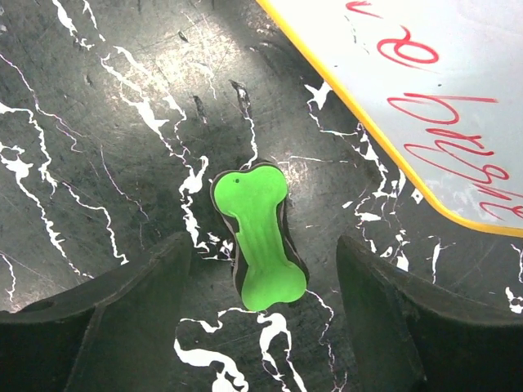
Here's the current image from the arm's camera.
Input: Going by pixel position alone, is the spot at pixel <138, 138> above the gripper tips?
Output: yes
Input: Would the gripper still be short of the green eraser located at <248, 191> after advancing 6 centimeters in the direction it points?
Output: no
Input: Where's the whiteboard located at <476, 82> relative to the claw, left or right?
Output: right
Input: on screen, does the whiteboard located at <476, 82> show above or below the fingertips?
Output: above
